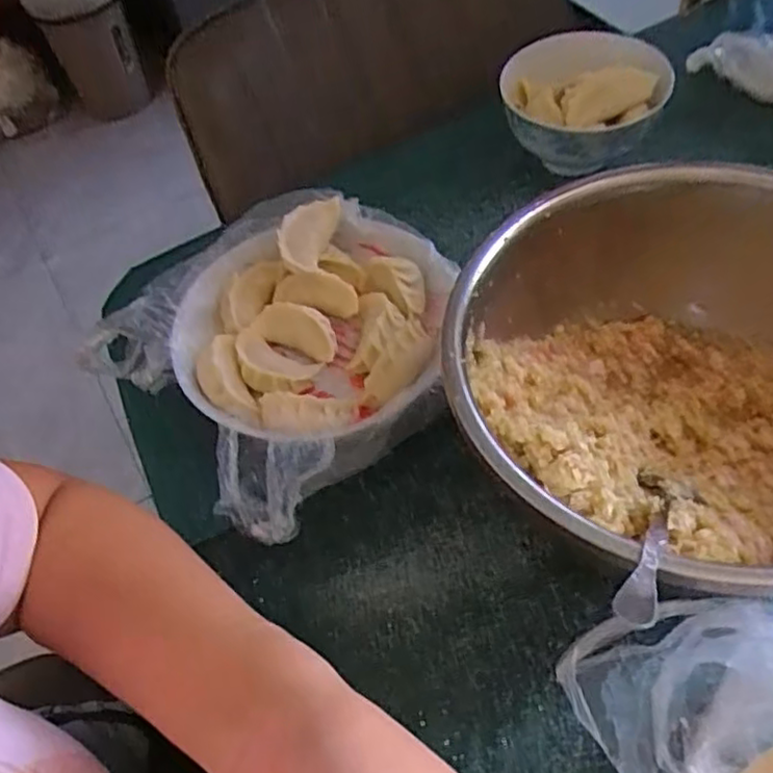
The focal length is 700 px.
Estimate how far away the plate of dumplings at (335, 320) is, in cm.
47.6
